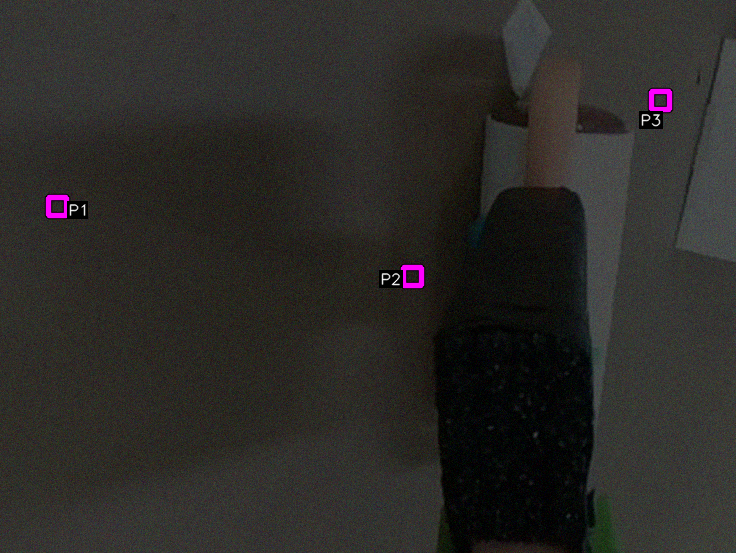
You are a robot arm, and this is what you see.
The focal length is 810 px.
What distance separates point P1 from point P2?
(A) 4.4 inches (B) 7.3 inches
(A) 4.4 inches
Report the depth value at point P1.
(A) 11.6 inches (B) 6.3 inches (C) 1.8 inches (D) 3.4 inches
(B) 6.3 inches
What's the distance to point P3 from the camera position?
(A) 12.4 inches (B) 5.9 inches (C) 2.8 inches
(A) 12.4 inches
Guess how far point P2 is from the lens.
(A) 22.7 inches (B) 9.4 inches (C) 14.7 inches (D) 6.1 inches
(B) 9.4 inches
